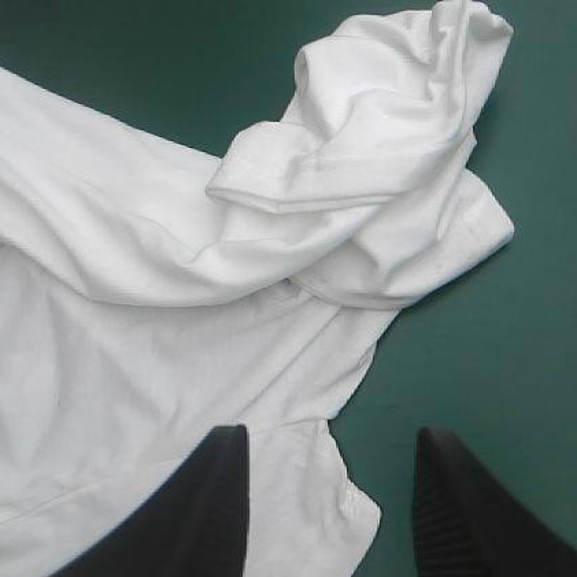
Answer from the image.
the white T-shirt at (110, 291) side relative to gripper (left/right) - Left.
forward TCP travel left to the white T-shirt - 29.1 centimeters.
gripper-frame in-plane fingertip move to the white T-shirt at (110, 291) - Left 13.4 centimeters; down 7.2 centimeters.
